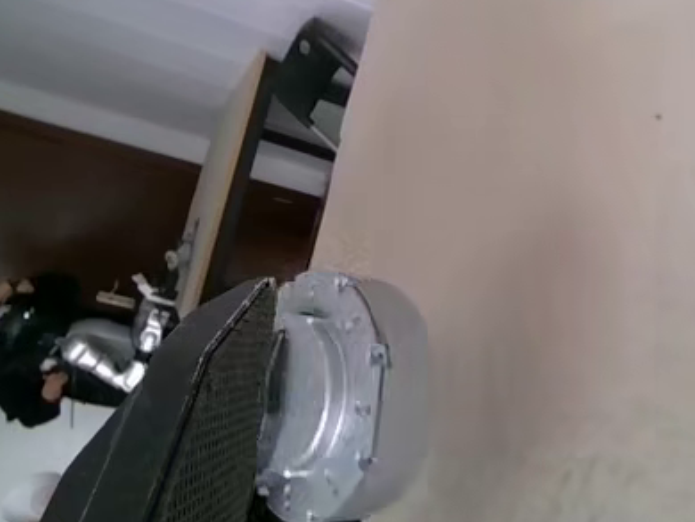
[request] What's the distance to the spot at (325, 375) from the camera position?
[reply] about 8.9 in
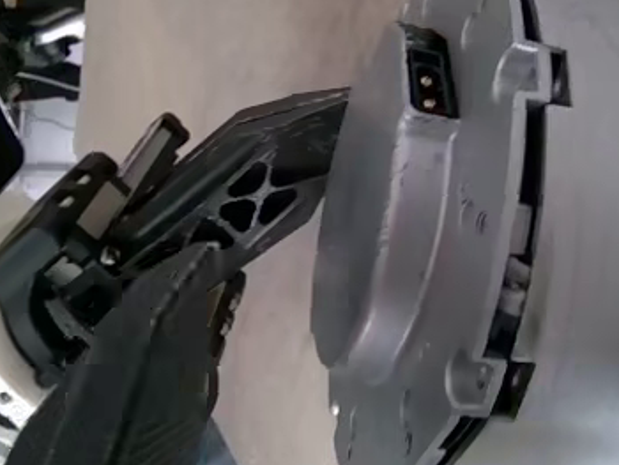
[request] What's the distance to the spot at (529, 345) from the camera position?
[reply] about 2.9 in
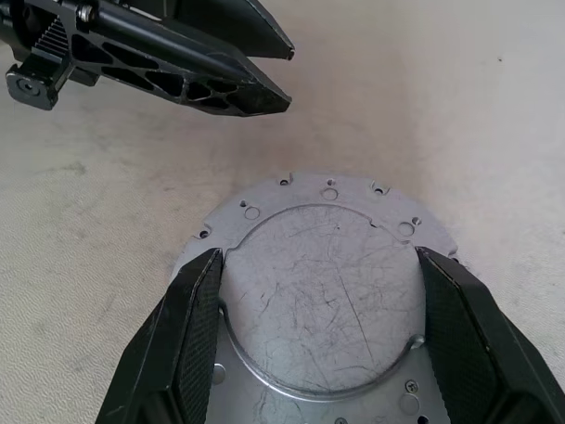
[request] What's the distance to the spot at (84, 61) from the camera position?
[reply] about 4.3 in
